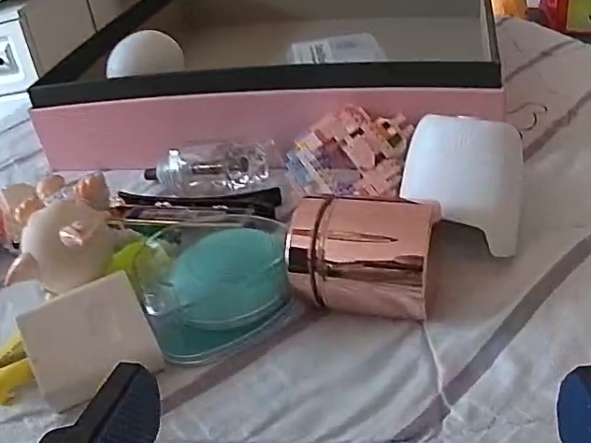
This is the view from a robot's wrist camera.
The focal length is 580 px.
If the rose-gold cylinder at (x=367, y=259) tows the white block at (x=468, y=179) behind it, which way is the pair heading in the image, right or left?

Left.

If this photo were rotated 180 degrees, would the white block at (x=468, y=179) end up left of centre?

Yes.

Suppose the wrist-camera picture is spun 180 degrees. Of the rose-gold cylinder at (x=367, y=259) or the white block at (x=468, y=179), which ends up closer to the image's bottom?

The white block.

